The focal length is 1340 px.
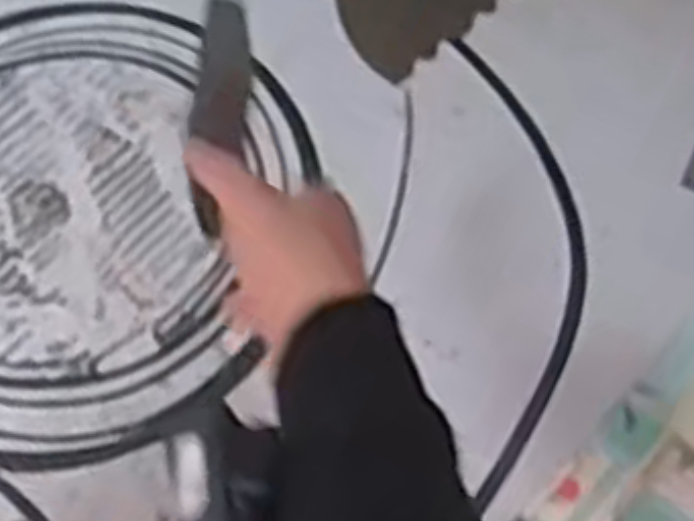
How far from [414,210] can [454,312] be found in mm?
91

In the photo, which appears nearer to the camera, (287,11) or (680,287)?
(680,287)

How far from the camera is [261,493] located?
51.4 cm

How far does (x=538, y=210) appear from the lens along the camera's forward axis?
39.30 inches

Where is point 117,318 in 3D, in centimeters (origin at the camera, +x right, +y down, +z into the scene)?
(-16.2, 4.1, 94.4)

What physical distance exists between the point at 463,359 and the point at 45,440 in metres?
0.291

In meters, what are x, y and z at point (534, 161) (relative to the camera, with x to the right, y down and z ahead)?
(0.143, -0.075, 1.024)

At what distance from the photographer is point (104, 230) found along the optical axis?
98.4 cm

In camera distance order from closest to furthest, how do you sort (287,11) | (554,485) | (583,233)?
(554,485)
(583,233)
(287,11)

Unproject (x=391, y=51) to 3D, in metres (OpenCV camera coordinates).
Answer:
(0.036, -0.168, 1.073)

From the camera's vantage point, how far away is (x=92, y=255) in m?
0.970

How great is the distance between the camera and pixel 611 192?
3.323 feet

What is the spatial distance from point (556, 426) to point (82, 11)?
0.510 m

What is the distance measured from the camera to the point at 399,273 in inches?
38.14

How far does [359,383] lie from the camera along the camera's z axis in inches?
21.76

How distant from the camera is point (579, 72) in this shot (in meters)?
1.071

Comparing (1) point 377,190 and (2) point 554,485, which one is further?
(1) point 377,190

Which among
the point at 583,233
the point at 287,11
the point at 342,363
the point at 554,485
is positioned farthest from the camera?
the point at 287,11

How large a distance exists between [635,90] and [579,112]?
0.052m

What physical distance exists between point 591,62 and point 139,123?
1.193ft

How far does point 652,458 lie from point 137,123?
0.457m

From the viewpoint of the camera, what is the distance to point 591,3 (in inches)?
43.42
